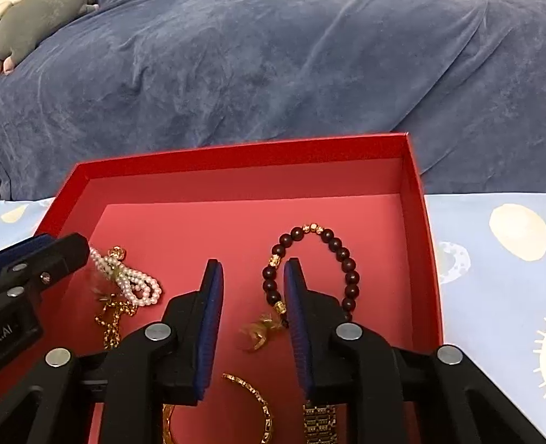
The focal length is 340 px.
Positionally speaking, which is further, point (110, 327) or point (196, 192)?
point (196, 192)

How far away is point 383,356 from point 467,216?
0.535 ft

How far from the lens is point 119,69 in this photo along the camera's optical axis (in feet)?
1.991

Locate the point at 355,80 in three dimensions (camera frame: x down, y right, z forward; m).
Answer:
(-0.240, 0.147, 0.529)

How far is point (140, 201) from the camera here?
250 mm

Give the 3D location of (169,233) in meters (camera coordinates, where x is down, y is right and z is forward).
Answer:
(0.009, -0.073, 0.230)

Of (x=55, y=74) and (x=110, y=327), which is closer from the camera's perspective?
(x=110, y=327)

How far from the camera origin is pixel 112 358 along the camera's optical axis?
6.6 centimetres

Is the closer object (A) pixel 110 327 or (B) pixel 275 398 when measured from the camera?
(B) pixel 275 398

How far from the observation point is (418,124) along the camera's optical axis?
21.76 inches

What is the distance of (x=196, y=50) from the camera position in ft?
1.818

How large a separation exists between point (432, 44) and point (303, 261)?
0.487 m

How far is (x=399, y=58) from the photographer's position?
491 millimetres

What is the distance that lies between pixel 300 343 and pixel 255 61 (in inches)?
22.25

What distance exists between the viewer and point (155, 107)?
2.126 feet

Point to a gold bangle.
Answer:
(217, 426)

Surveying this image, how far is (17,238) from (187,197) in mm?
189

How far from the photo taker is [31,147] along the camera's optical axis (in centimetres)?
79.0

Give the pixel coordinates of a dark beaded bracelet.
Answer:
(314,269)
